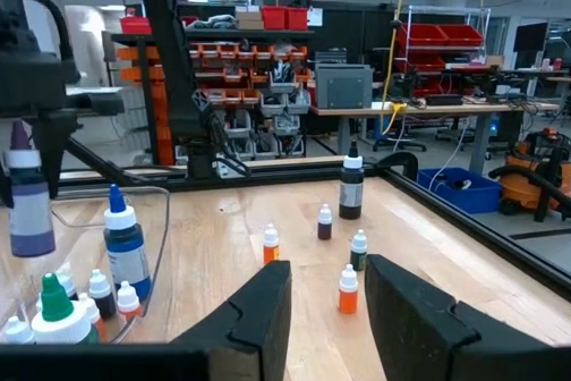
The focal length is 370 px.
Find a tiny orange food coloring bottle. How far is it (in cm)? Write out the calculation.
Position in the image: (348, 282)
Edges: (348, 264), (348, 313)
Size in the image = 313 - 264 = 49 px
True size ≈ 4.7 cm
Distance = focal length * true size / size in the image = 370 * 4.7 / 49 = 35.5 cm
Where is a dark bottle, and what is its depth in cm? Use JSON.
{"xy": [352, 171], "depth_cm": 54.8}
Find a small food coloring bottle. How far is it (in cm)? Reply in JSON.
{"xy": [272, 237], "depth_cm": 43.7}
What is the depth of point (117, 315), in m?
0.347
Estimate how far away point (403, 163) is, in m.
0.777
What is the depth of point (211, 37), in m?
1.928
